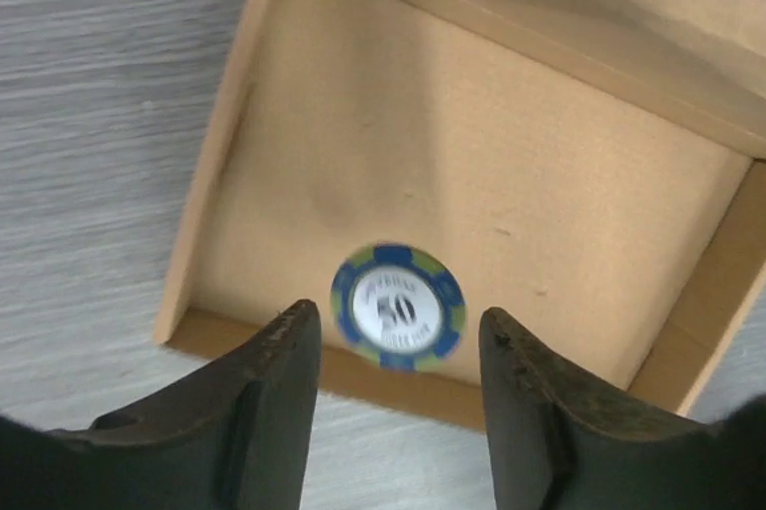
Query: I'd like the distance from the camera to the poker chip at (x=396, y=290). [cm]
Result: The range from the camera to the poker chip at (x=396, y=290) is 14.9 cm.
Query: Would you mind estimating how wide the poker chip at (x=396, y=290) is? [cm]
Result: Width-wise, the poker chip at (x=396, y=290) comes in at 3.7 cm.
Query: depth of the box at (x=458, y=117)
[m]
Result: The camera is separated from the box at (x=458, y=117) by 0.206 m.
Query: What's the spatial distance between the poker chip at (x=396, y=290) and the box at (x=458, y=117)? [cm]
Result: Measured in 3D, the distance from the poker chip at (x=396, y=290) to the box at (x=458, y=117) is 8.4 cm.
